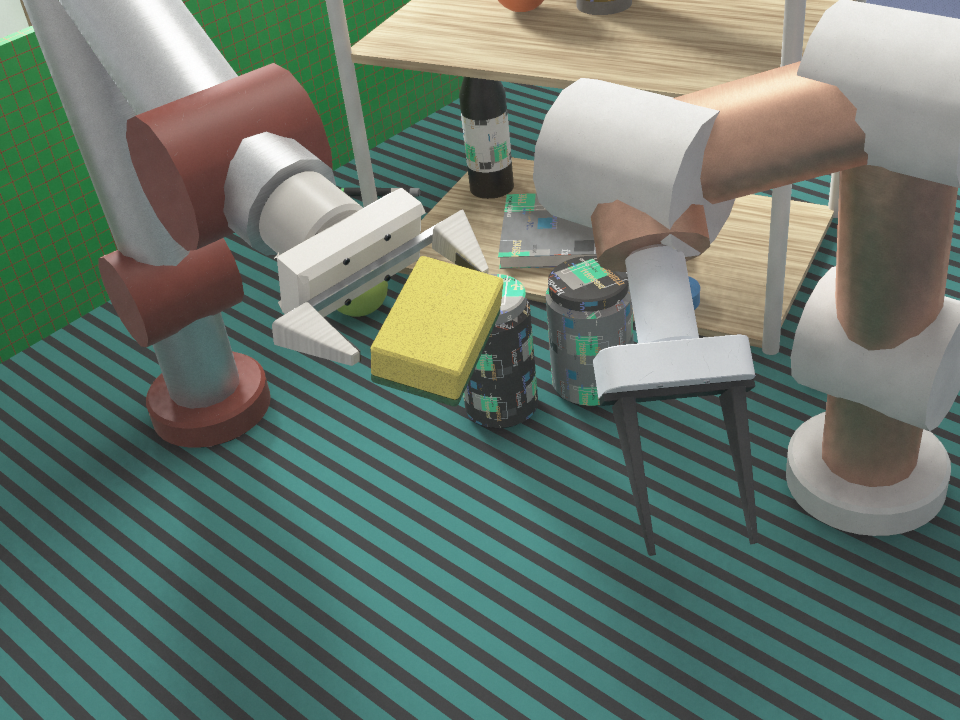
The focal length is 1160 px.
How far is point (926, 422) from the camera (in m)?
0.948
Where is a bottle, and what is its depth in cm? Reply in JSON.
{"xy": [486, 137], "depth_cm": 149.4}
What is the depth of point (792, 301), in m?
1.319
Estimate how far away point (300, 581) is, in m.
1.065
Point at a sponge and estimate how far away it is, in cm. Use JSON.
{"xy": [436, 331], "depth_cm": 69.7}
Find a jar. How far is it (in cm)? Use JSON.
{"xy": [505, 365], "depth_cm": 114.5}
